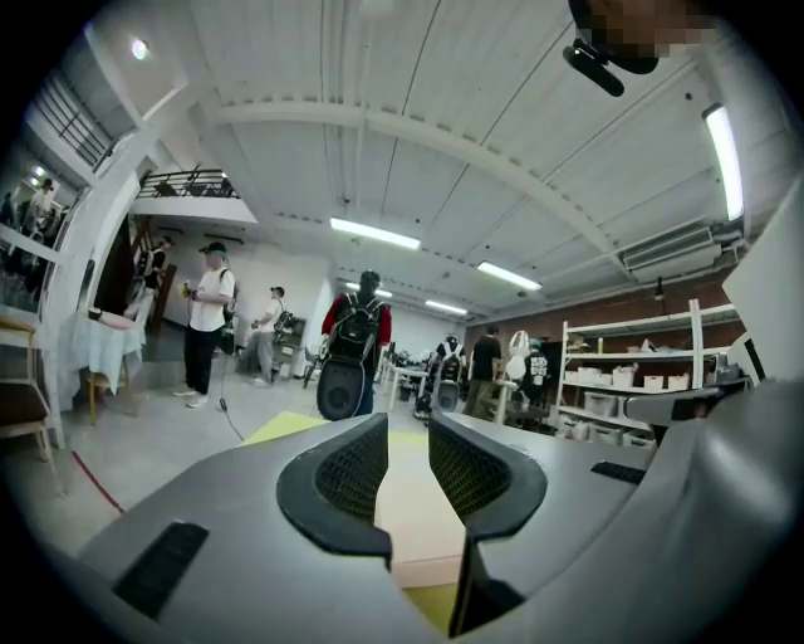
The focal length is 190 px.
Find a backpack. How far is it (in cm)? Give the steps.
Position in the image: (353, 336)
Edges: (348, 356), (360, 305)
Size in the image = √((360 − 348)² + (356 − 305)²) = 52 px
Actual size ≈ 40.7 cm
Depth = focal length × actual size ÷ size in the image = 190 × 40.7 ÷ 52 = 148.7 cm
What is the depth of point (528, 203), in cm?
178.9
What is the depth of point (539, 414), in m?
1.767
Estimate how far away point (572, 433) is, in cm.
199.4
